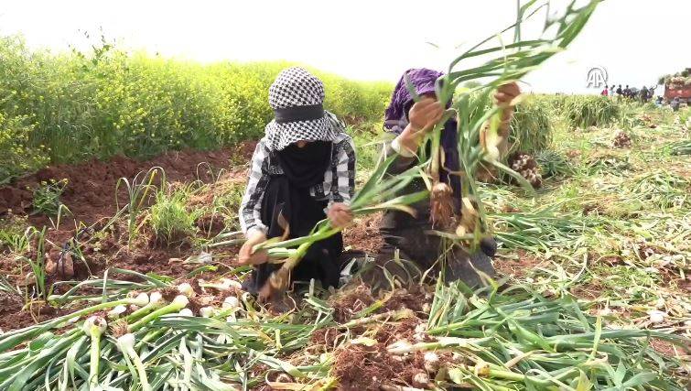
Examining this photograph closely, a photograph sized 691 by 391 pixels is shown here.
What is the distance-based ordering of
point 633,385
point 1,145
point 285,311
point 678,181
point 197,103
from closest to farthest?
point 633,385 → point 285,311 → point 1,145 → point 678,181 → point 197,103

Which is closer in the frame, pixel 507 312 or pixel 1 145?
pixel 507 312

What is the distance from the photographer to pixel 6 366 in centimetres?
175

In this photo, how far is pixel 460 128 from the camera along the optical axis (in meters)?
1.76

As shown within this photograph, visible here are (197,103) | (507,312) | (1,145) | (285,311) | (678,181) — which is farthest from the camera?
(197,103)

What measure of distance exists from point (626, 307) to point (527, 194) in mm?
2118

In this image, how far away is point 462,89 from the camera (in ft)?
5.65

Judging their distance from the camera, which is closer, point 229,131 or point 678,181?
point 678,181

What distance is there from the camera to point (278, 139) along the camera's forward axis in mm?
2213

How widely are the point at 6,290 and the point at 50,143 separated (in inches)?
75.0

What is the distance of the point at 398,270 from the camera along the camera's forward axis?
7.64ft

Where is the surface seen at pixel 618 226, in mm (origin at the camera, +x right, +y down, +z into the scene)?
(1716, 196, 3436)

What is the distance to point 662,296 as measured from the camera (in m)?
2.55

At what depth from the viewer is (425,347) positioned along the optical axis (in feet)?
5.40

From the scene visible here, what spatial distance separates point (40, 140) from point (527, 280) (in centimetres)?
351

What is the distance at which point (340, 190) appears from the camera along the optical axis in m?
2.37

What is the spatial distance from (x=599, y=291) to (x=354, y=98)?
335 inches

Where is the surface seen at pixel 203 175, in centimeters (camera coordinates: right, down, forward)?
(-127, -18, 489)

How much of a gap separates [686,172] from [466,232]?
12.2 ft

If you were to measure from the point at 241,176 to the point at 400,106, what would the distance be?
239 centimetres

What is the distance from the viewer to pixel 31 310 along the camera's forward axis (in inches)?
90.7

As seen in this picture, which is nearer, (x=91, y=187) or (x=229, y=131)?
(x=91, y=187)

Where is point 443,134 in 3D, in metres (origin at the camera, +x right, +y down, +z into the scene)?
(0.39, -0.24, 2.16)
